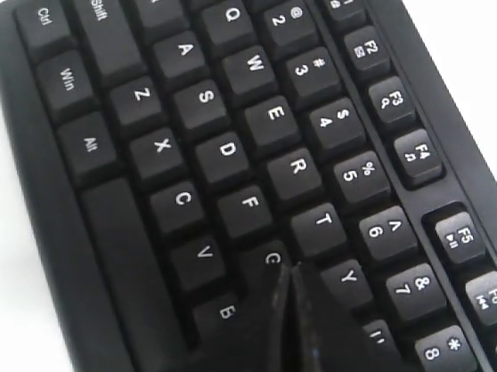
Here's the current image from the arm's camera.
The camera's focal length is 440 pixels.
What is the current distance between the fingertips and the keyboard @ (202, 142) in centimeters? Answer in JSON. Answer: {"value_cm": 6.2}
